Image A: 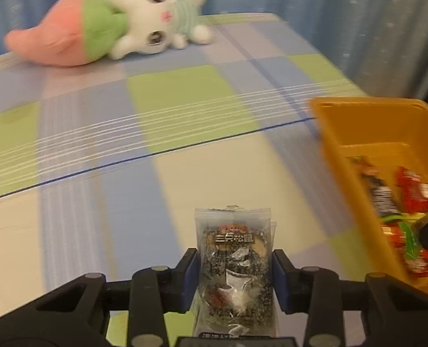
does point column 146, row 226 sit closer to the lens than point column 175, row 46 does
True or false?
True.
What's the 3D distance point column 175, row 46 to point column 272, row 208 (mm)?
366 millimeters.
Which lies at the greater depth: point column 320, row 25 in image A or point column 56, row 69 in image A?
Point column 320, row 25 in image A.
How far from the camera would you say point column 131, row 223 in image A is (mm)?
304 millimeters.
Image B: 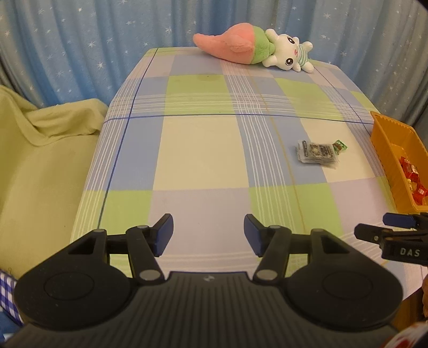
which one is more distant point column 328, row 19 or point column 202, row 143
Point column 328, row 19.
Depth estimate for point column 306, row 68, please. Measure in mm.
551 millimeters.
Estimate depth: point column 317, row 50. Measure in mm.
665 millimeters.
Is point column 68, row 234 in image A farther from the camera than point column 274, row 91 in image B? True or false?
False.
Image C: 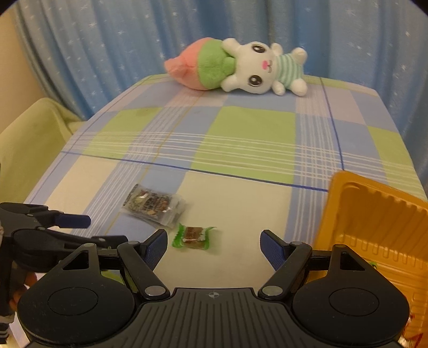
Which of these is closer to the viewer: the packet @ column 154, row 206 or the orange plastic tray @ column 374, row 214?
The orange plastic tray.
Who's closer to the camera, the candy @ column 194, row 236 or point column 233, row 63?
The candy @ column 194, row 236.
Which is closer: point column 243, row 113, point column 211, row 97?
Point column 243, row 113.
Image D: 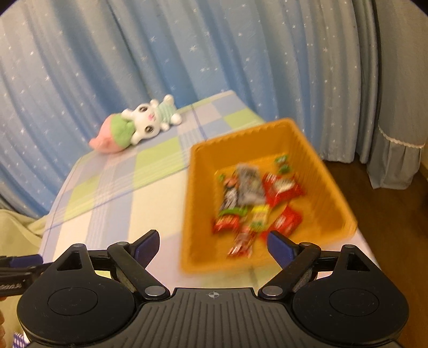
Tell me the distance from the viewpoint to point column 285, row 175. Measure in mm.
350 millimeters.
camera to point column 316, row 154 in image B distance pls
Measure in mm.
319 millimeters.
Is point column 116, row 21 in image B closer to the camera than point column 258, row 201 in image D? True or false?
False.
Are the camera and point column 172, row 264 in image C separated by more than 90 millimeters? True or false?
True.
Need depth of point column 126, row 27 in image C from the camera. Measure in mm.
556 millimeters.
